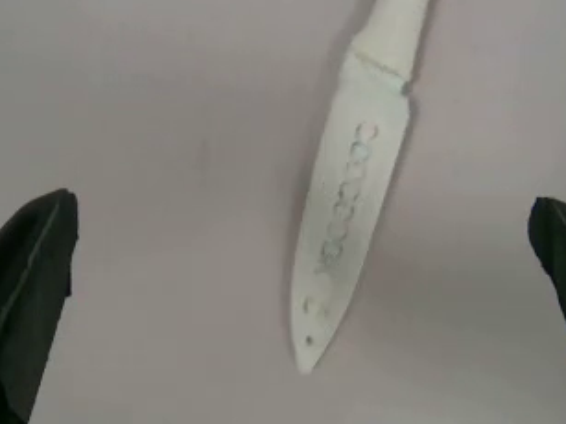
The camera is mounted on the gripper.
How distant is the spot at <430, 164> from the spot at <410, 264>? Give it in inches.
roughly 1.6 inches

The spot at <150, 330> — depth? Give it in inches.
roughly 10.1 inches

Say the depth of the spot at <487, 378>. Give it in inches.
roughly 9.5 inches

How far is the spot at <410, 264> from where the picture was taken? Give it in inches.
roughly 9.6 inches

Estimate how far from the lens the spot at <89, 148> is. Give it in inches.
roughly 10.0 inches

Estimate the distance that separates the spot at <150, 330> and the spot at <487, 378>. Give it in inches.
roughly 5.5 inches

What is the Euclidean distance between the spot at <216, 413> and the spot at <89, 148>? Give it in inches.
roughly 4.9 inches

